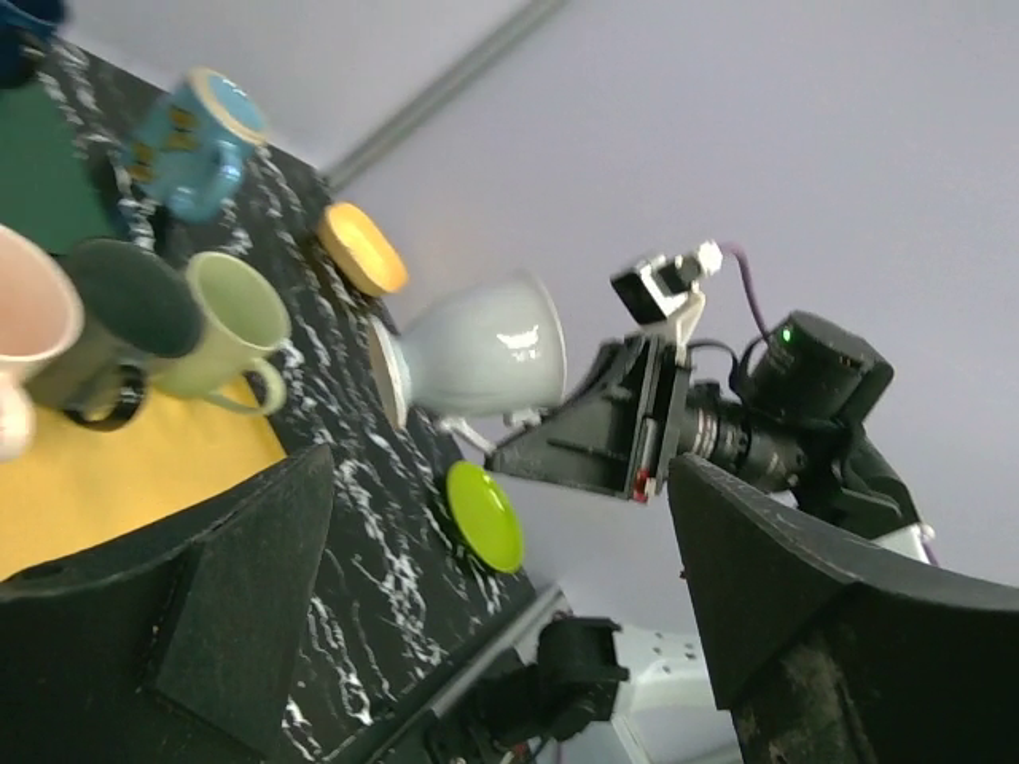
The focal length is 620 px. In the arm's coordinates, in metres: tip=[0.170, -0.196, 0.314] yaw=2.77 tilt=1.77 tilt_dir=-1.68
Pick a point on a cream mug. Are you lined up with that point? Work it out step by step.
Cream mug: at (40, 303)
Going straight down, the gripper lands: left of the image
Error right in the image: about -0.121 m, after correcting for the viewing angle (in raw pixels, the point is right of the landing spot)
Error up in the image: about 0.194 m
Image right, in the arm's axes = (cos(yaw), sin(yaw)) = (cos(2.77), sin(2.77)) = (-0.932, 0.363)
Image up, in the arm's axes = (-sin(yaw), cos(yaw)) = (-0.363, -0.932)
Move = error right * image right + error up * image up = -0.121 * (-0.932, 0.363) + 0.194 * (-0.363, -0.932) = (0.042, -0.225) m
Target = tip + move = (0.170, -0.196) + (0.042, -0.225) = (0.212, -0.421) m
Length of the move = sqrt(0.042^2 + (-0.225)^2) = 0.229 m
Lined up (within 0.02 m)? 0.229 >= 0.02, so no
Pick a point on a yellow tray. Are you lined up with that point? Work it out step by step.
Yellow tray: at (83, 489)
Going straight down, the gripper lands: left of the image
Error right in the image: about -0.031 m, after correcting for the viewing angle (in raw pixels, the point is right of the landing spot)
Error up in the image: about 0.178 m
Image right, in the arm's axes = (cos(yaw), sin(yaw)) = (cos(2.77), sin(2.77)) = (-0.932, 0.363)
Image up, in the arm's axes = (-sin(yaw), cos(yaw)) = (-0.363, -0.932)
Move = error right * image right + error up * image up = -0.031 * (-0.932, 0.363) + 0.178 * (-0.363, -0.932) = (-0.036, -0.177) m
Target = tip + move = (0.170, -0.196) + (-0.036, -0.177) = (0.134, -0.373) m
Length of the move = sqrt((-0.036)^2 + (-0.177)^2) = 0.181 m
Lined up (within 0.02 m)? 0.181 >= 0.02, so no
